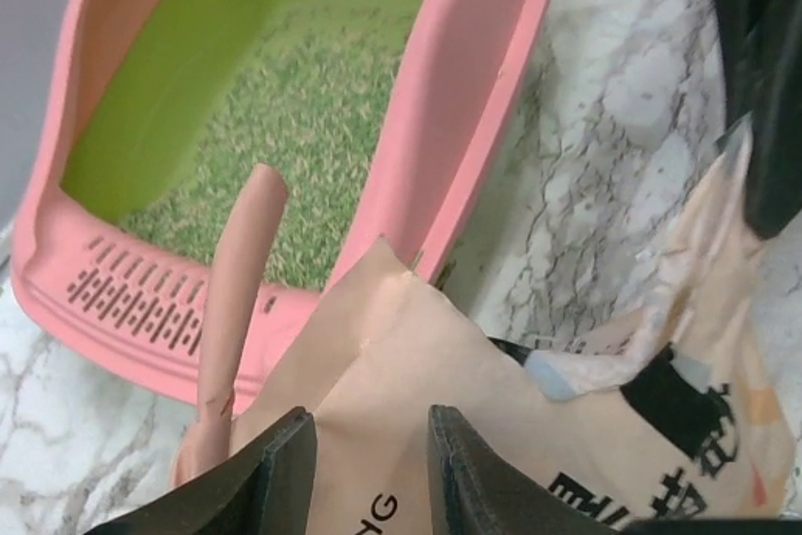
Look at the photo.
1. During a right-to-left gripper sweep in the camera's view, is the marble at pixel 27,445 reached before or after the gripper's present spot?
after
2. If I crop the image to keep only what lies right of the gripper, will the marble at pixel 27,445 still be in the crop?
no
